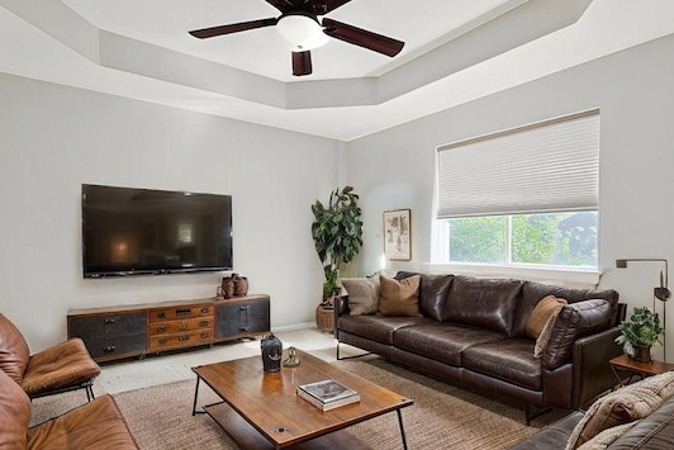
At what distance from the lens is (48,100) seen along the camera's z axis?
172 inches

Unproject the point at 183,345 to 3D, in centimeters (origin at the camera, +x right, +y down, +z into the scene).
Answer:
(-169, 133, 470)

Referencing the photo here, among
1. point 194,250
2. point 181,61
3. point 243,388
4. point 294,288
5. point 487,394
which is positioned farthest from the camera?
point 294,288

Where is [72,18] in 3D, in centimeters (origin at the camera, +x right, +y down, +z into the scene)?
(-211, -165, 353)

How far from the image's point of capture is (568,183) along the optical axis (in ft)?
12.6

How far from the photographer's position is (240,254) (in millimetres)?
5553

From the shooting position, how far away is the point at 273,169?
5.88 m

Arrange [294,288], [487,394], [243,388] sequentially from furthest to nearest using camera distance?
[294,288] > [487,394] > [243,388]

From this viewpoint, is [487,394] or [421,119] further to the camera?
[421,119]

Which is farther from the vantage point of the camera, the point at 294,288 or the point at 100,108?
the point at 294,288

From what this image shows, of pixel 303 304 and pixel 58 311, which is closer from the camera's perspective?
pixel 58 311

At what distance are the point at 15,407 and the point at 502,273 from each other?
3.95m

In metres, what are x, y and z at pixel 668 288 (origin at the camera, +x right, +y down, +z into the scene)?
(2.49, 0.48, 3.13)

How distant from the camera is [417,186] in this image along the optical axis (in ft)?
17.6

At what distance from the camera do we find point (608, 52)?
348cm

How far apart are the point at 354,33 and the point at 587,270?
2766mm

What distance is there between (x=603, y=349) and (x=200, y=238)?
421cm

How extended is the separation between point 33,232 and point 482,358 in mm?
4299

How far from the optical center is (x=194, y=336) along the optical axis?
4.79 metres

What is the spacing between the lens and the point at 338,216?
6.06m

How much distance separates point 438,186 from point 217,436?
11.8ft

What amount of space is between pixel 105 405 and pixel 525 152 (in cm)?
399

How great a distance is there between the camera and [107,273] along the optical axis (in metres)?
4.53
